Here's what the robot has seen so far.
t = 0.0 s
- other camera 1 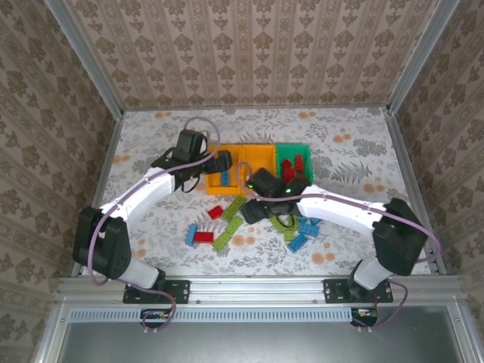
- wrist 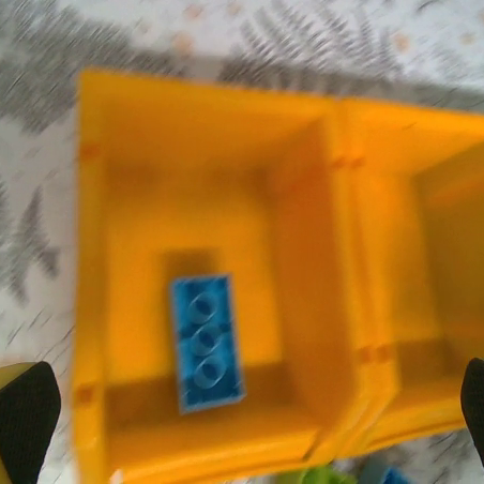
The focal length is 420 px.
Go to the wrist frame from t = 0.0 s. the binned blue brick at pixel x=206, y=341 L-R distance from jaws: 2.5 cm left
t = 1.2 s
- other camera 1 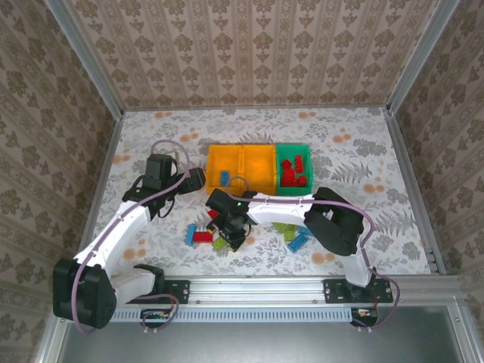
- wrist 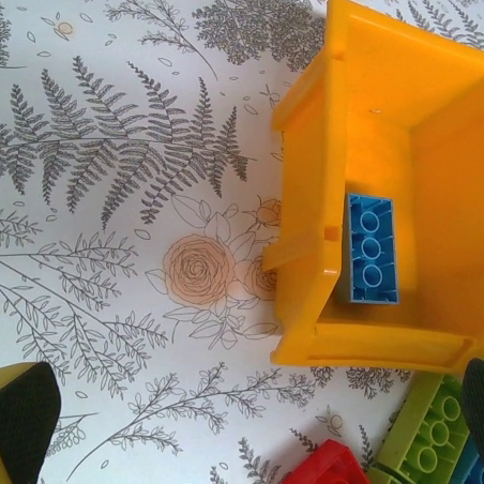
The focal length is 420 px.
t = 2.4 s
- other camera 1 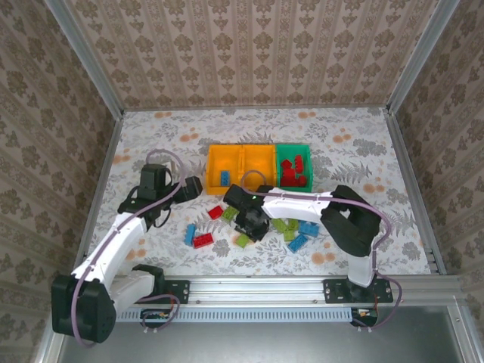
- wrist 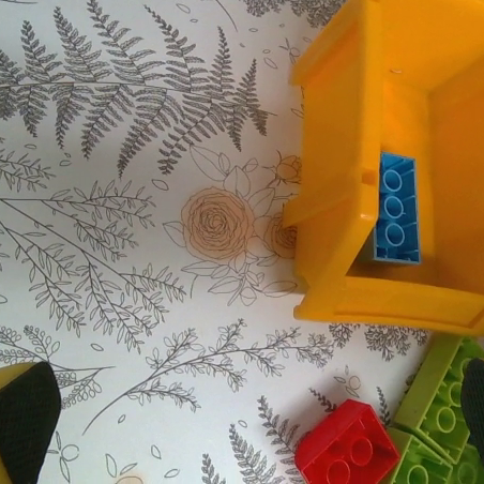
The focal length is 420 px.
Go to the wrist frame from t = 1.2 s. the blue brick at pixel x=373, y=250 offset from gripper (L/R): 7.0 cm right
